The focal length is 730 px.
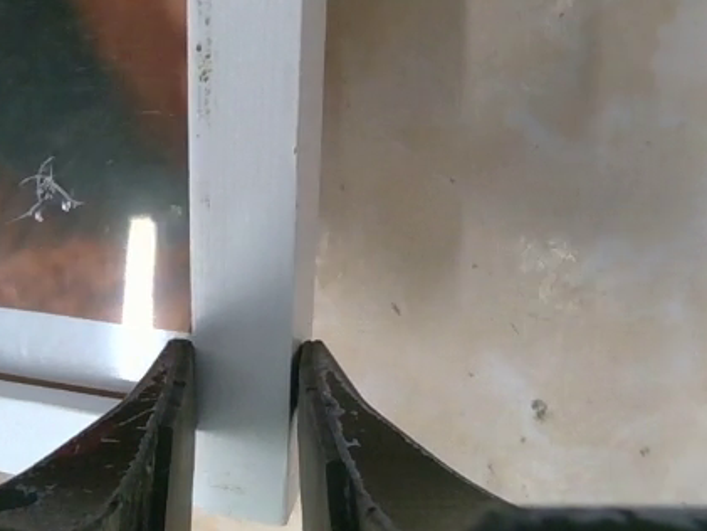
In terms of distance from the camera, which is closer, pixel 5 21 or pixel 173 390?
pixel 173 390

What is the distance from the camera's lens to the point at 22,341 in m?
0.159

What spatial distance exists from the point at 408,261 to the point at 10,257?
98mm

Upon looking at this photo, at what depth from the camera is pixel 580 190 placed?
0.166m

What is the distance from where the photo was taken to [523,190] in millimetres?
171

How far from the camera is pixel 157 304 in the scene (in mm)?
151

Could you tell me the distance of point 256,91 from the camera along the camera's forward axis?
4.81 inches

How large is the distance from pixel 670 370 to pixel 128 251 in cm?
12.5

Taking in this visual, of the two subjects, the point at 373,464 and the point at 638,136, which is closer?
the point at 373,464

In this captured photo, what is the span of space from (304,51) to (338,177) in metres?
0.070

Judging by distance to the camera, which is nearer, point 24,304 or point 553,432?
point 24,304

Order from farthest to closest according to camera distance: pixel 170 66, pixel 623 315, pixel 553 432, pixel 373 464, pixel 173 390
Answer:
pixel 553 432, pixel 623 315, pixel 170 66, pixel 173 390, pixel 373 464

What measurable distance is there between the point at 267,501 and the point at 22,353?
6.6cm

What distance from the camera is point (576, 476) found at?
7.73 inches

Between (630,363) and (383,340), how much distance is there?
6.3 cm

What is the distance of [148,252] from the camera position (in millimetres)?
150

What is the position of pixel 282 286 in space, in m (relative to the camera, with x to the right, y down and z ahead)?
(-0.013, 0.004, 0.130)

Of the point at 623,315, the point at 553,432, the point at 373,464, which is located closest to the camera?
the point at 373,464

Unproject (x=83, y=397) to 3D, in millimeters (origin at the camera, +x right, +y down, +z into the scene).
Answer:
(-59, 29, 154)

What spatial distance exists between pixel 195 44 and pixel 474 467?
14.3 centimetres

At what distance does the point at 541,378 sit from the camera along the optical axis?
18.9cm

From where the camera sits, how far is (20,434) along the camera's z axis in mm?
152

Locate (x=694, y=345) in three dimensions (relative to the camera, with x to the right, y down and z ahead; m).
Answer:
(0.074, 0.018, 0.169)
